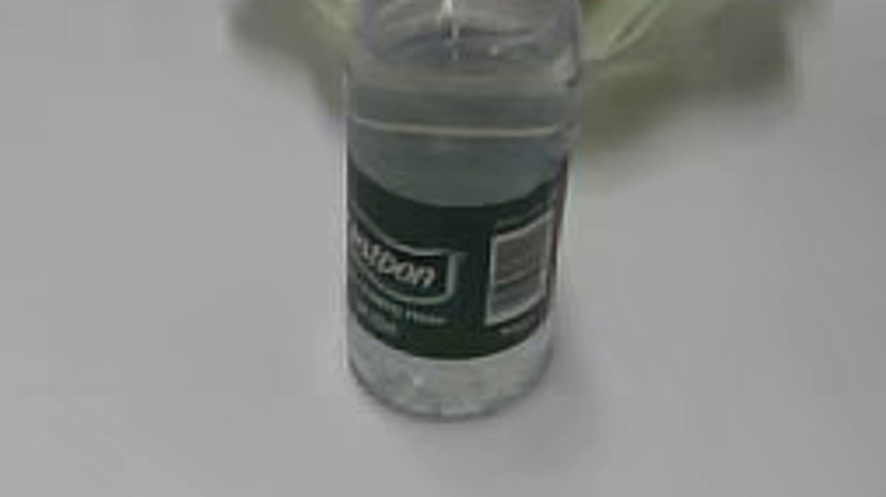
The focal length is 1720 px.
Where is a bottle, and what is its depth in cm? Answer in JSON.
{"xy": [464, 29], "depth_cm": 40.1}
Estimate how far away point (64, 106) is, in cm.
58.5
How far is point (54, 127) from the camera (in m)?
0.58
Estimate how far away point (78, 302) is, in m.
0.52
